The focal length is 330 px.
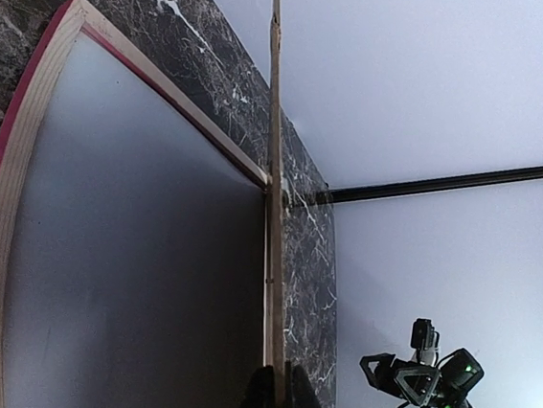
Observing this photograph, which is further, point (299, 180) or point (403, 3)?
point (299, 180)

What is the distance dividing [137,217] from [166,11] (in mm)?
193

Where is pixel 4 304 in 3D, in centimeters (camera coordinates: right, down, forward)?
(-12.5, 4.6, 11.3)

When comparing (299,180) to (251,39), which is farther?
(299,180)

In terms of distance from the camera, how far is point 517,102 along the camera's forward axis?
0.53m

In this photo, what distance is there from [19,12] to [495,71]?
2.153 ft

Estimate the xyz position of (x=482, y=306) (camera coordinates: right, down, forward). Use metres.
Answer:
(0.588, 0.287, 0.757)

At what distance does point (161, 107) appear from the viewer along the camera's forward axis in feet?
0.81

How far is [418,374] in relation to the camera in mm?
426

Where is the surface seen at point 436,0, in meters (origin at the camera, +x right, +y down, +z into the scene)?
(0.229, -0.283, 0.357)

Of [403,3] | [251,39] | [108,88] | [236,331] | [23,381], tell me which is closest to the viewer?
[23,381]

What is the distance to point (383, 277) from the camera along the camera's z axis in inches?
35.12

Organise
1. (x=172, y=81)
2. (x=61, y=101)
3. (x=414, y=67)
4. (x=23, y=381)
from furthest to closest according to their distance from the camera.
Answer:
(x=414, y=67) → (x=172, y=81) → (x=61, y=101) → (x=23, y=381)

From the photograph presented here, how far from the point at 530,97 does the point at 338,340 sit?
2.574ft

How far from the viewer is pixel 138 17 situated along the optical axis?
221 mm

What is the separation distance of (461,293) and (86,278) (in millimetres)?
919

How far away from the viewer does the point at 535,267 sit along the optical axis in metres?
0.73

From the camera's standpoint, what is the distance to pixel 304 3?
38.6 cm

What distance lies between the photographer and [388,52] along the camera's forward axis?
464 millimetres

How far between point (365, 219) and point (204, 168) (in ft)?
2.49

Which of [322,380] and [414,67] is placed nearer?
[414,67]

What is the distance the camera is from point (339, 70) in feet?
1.68

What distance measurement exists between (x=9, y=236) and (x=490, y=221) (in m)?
1.05
